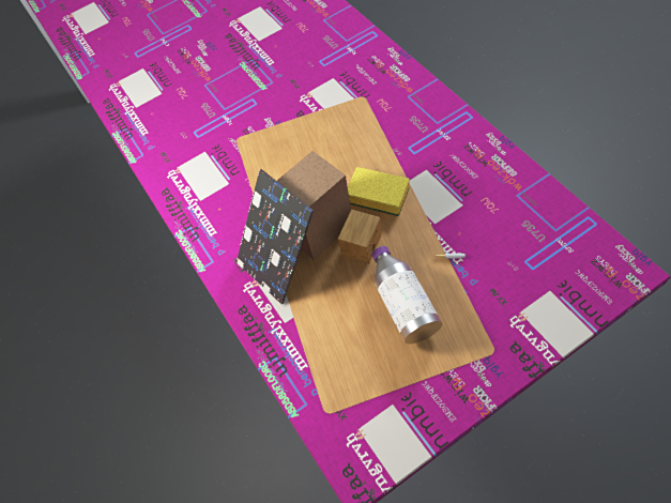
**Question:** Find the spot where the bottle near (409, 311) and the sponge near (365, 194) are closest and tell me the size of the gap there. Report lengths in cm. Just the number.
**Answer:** 9

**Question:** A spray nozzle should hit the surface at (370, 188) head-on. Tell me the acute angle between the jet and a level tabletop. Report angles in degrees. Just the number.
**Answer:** 90

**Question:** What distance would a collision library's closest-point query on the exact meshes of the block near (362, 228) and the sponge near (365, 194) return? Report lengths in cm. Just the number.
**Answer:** 4

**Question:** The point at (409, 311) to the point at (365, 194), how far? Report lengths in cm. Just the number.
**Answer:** 26

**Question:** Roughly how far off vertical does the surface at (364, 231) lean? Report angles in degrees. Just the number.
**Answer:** 90

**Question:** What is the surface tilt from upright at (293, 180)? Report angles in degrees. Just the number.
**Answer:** 90

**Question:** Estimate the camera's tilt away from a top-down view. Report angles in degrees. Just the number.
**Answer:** 31

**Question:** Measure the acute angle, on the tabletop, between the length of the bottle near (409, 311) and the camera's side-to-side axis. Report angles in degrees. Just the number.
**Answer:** 67

